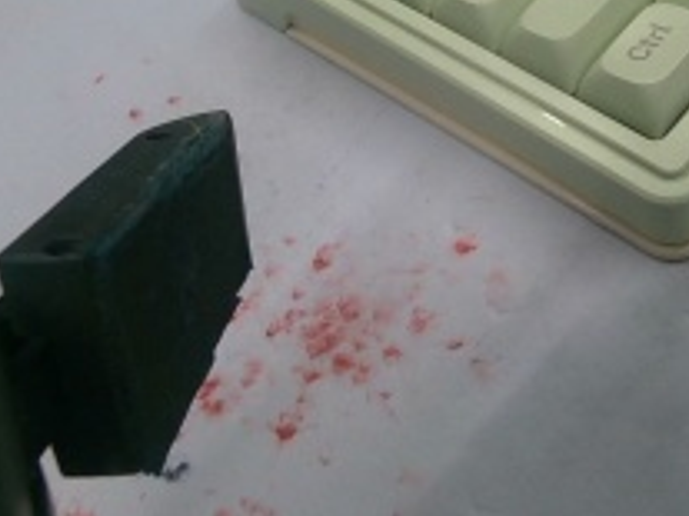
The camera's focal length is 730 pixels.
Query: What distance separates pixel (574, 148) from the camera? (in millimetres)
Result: 123 mm.
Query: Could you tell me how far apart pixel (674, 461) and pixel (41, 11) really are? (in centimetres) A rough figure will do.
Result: 24 cm.
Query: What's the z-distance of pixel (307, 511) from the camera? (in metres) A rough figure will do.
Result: 0.14 m.
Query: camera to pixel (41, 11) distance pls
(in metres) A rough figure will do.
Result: 0.25 m.
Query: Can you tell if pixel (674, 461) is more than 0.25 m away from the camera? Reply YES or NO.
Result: NO.
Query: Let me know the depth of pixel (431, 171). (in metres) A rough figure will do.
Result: 0.16 m.
